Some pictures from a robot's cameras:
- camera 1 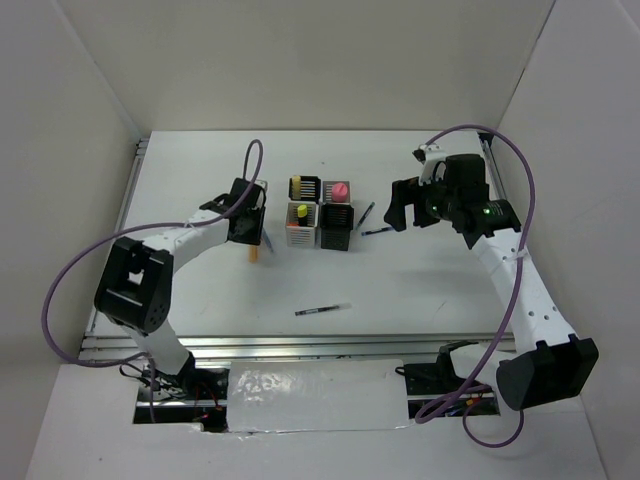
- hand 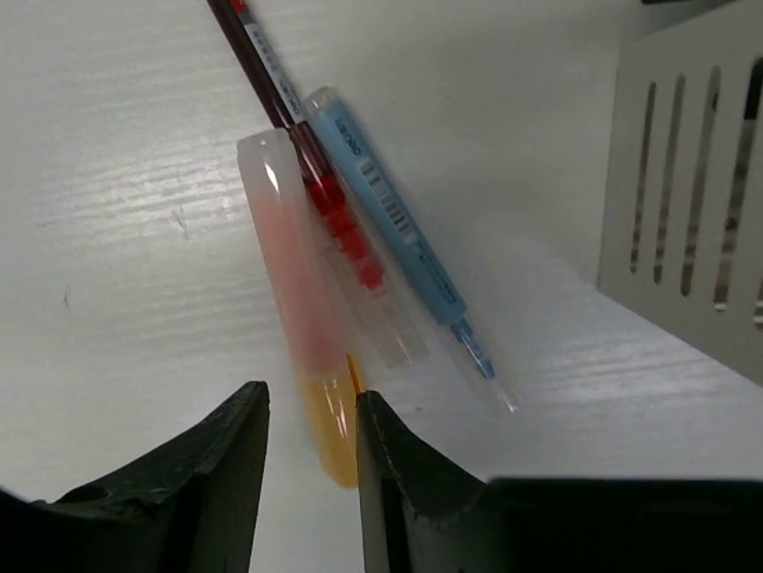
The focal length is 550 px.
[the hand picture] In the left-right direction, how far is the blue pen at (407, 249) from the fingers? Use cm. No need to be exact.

My estimate is 3 centimetres to the right.

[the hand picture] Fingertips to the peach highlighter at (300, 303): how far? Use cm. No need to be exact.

The fingertips are 4 centimetres from the peach highlighter at (300, 303).

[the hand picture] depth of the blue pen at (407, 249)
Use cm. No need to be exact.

It's roughly 17 centimetres from the lens.

